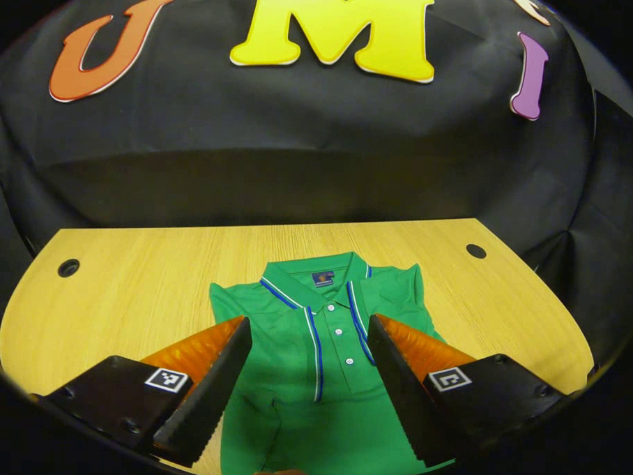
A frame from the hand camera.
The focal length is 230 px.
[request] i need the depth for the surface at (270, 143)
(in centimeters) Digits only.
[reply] 30.2
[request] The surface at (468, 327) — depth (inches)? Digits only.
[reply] 9.3
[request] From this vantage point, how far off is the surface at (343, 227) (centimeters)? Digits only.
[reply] 43.3
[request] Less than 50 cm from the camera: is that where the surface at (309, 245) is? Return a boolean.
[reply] true
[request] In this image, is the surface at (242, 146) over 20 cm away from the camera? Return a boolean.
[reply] true
